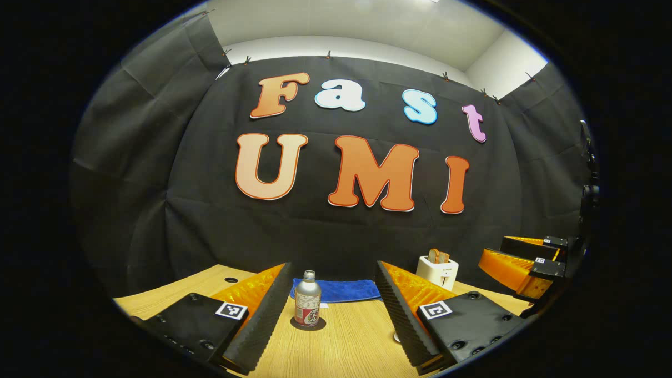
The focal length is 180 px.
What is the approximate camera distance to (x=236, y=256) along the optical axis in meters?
0.650

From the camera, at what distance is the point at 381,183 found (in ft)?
2.356

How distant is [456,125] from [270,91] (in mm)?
1018

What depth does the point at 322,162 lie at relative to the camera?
708 millimetres

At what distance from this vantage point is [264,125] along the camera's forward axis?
0.725m

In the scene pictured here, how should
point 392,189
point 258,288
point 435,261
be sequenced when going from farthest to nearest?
point 392,189
point 435,261
point 258,288

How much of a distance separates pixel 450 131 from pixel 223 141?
1.139m

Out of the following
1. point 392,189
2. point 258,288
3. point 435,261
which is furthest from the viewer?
point 392,189

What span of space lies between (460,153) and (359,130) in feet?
1.763

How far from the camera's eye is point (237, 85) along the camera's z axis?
74.7 centimetres

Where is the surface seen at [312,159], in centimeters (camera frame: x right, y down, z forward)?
(-9.4, -13.8, 70.8)

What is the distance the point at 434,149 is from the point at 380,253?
610 mm

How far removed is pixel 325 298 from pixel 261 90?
43.78 inches

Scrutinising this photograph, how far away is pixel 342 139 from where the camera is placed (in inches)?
28.13

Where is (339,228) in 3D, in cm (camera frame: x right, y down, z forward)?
(1.3, 18.2, 69.5)

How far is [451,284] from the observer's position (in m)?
0.483

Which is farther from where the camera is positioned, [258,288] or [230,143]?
[230,143]

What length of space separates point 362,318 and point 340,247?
14.15 inches

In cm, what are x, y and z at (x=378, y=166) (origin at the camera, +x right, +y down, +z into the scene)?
(17.7, -10.5, 72.1)

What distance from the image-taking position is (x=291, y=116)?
73.5 cm

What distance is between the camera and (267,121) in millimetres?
728

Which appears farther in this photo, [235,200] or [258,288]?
[235,200]

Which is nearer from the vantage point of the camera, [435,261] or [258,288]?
[258,288]
